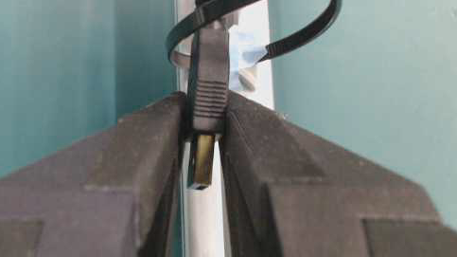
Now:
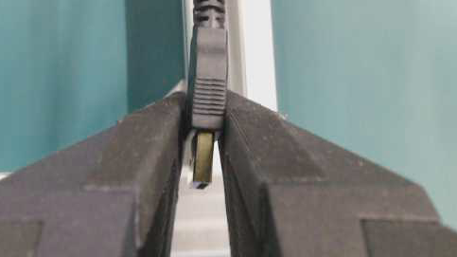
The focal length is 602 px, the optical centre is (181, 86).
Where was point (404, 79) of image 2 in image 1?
out of view
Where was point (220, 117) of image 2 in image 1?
moved
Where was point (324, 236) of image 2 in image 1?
on the gripper
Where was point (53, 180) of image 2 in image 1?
on the gripper
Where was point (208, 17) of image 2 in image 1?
moved
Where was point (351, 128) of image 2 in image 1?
out of view
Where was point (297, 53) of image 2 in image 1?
out of view
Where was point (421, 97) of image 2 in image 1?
out of view
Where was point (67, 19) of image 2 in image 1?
out of view
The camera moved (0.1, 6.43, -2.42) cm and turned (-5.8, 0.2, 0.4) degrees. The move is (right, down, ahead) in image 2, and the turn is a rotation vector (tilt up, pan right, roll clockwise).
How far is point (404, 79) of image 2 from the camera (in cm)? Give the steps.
In image 1: out of view, so can't triangulate
Estimated depth ≈ 23.7 cm
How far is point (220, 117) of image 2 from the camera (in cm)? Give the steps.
In image 1: it moved, so can't triangulate
Estimated depth ≈ 13.7 cm
